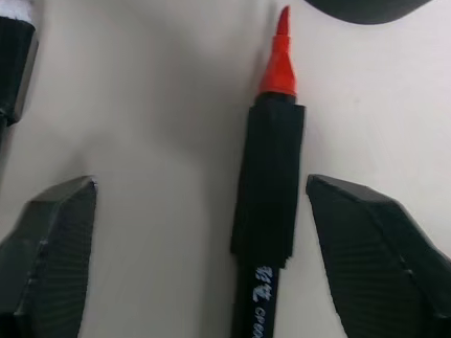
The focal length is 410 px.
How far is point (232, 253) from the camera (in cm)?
11.2
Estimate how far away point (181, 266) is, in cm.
10.8
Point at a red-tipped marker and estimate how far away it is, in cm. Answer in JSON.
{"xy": [267, 175], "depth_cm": 11.3}
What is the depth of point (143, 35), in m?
0.119
